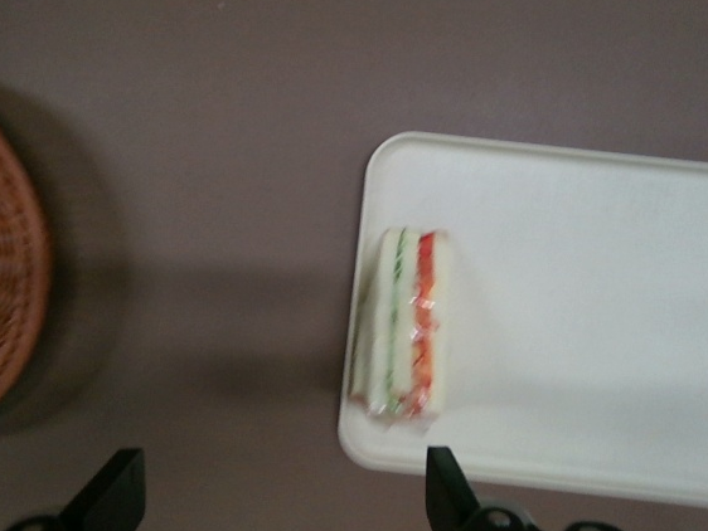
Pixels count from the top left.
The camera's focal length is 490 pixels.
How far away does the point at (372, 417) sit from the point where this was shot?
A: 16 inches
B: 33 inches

A: 16 inches

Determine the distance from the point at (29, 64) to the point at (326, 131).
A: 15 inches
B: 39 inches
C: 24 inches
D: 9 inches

D: 9 inches

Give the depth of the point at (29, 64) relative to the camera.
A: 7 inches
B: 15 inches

B: 15 inches

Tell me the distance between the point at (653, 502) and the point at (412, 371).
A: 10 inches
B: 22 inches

A: 10 inches

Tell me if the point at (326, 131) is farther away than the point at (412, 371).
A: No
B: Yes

B: Yes

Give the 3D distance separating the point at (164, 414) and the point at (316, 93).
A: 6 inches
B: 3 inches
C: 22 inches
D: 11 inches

D: 11 inches

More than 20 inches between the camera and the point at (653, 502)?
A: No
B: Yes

A: No

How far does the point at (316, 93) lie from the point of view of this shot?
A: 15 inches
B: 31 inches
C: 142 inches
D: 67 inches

A: 15 inches

